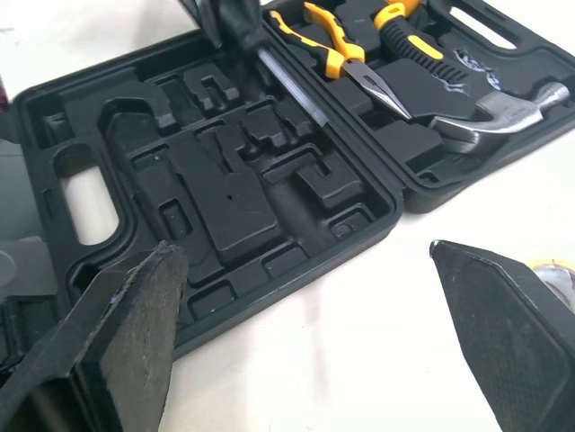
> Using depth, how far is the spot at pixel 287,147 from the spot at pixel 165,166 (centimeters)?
8.3
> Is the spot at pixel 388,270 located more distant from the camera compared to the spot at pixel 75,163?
No
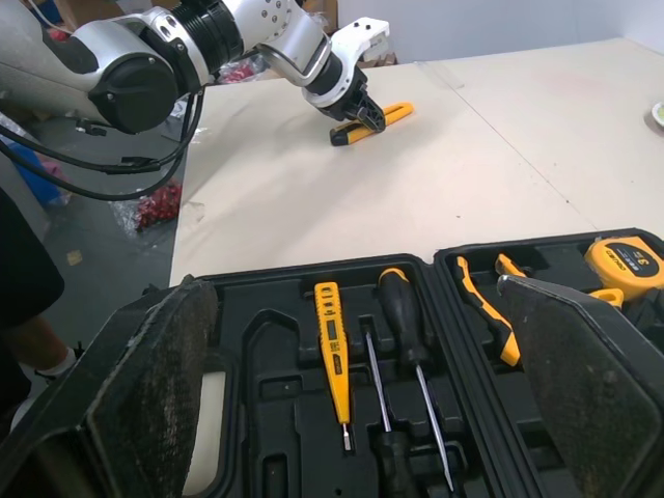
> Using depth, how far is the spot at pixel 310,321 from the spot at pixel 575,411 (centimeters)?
22.9
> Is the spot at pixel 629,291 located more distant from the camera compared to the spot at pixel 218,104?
No
